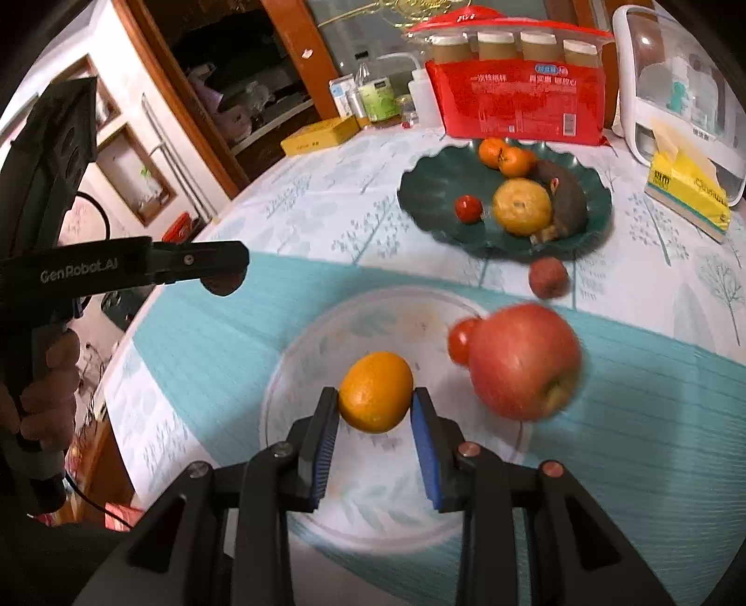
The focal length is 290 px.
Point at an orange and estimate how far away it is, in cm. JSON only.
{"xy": [376, 393], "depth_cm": 10.3}
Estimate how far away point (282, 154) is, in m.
1.363
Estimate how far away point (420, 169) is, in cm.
31.8
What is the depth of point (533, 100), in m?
0.276
